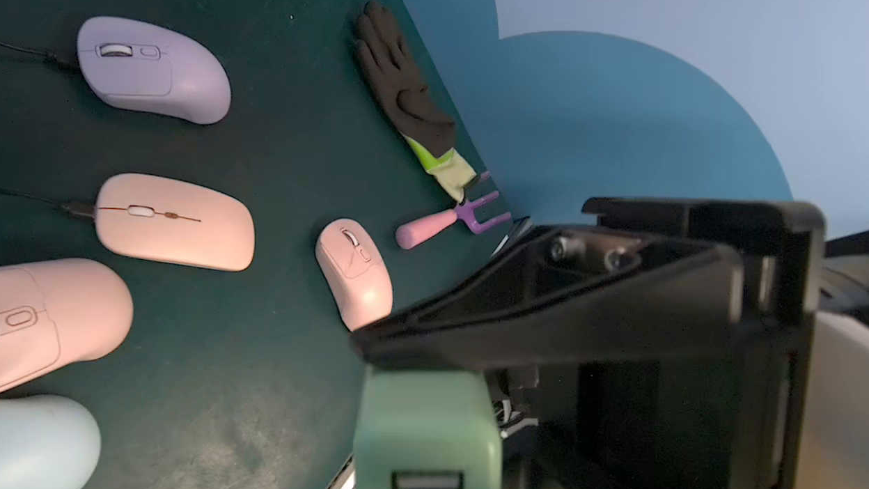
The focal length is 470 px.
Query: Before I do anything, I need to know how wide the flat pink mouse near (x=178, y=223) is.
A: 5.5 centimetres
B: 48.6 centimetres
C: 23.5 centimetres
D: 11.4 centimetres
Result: A
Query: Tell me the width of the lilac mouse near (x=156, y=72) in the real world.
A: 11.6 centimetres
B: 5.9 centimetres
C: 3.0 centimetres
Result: B
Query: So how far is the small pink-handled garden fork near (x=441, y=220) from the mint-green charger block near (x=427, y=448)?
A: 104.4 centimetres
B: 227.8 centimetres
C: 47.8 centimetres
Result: C
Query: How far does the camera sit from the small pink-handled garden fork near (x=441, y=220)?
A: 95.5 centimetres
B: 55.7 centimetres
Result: B
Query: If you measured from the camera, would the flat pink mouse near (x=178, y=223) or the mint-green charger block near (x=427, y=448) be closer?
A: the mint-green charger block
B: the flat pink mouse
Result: A
